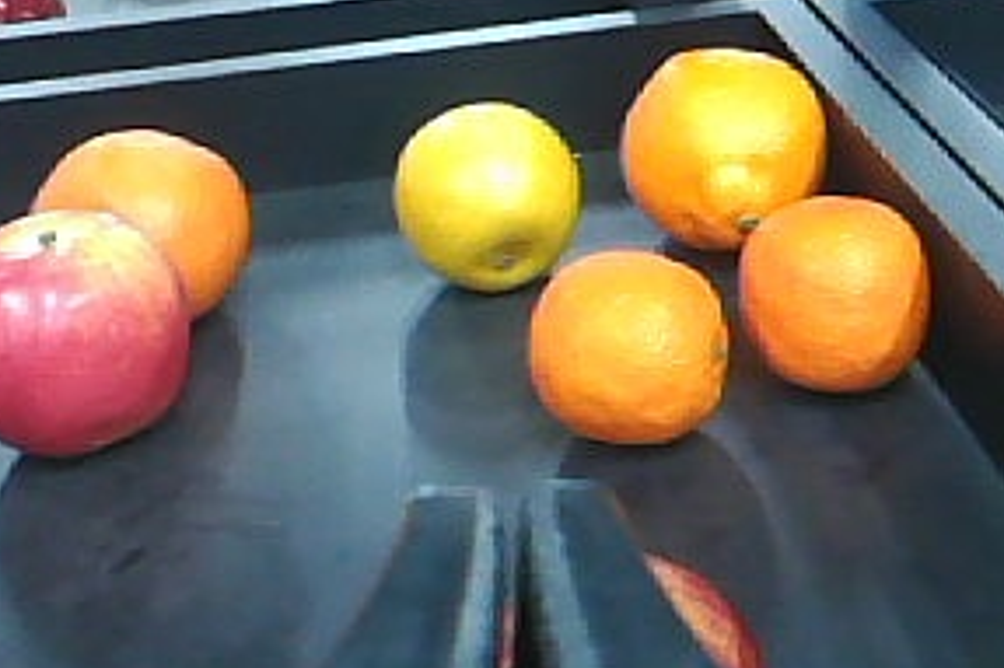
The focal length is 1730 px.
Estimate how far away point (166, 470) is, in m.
0.676
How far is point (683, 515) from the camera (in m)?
0.614
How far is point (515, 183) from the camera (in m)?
0.755
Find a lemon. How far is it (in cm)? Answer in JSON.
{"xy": [484, 176], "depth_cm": 75.3}
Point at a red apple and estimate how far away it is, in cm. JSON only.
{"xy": [64, 323], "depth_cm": 65.1}
